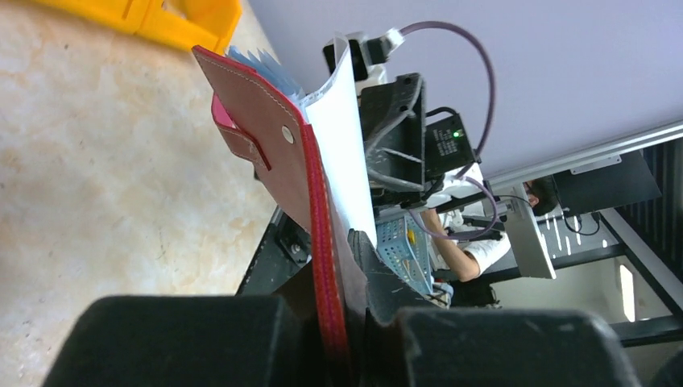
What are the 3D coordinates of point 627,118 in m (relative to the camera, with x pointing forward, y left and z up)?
(0.723, -0.590, 0.157)

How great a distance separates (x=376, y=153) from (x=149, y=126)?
0.733 feet

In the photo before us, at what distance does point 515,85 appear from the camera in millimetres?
703

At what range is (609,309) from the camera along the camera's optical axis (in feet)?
12.96

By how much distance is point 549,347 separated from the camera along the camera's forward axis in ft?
0.10

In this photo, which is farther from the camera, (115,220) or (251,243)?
(251,243)

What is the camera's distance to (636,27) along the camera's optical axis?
2.037ft

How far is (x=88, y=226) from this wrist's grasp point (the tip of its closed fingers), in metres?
0.21

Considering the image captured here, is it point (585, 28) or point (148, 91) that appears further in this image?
point (585, 28)

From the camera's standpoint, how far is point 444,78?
0.71 metres

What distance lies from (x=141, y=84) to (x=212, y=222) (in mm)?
150

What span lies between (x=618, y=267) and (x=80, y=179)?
5.15 meters

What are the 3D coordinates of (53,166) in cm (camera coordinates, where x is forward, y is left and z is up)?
(23.7, 20.2, 1.9)

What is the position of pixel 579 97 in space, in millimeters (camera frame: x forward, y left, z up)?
(705, -476, 197)

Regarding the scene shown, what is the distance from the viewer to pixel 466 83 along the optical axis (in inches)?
27.94

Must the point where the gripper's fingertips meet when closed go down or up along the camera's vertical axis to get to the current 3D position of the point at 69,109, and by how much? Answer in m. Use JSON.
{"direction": "up", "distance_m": 0.083}

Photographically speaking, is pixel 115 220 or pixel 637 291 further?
pixel 637 291

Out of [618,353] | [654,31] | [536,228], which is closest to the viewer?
[618,353]

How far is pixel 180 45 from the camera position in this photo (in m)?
0.35

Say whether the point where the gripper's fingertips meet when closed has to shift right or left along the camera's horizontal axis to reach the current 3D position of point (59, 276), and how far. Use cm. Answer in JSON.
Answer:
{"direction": "left", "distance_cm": 18.5}

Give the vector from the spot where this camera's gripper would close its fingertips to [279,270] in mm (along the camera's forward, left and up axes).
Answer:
(304, 89, -81)

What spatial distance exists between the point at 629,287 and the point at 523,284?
110.0 cm

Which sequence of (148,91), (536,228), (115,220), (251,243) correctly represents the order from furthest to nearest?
1. (536,228)
2. (251,243)
3. (148,91)
4. (115,220)

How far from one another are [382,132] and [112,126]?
226mm

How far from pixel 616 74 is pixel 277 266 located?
2.399 feet

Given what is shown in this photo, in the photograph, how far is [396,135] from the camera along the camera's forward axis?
282 millimetres

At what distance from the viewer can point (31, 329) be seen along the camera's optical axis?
20.0cm
